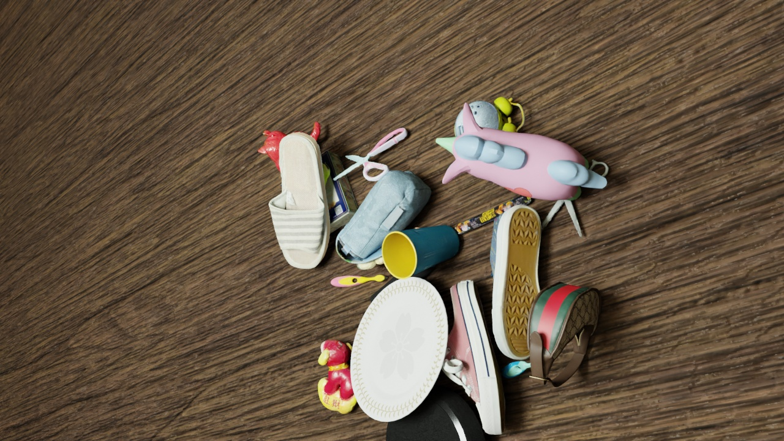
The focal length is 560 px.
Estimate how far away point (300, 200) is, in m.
1.05
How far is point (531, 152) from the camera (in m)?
0.76
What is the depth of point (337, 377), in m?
1.02
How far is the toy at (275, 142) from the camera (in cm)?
115.8
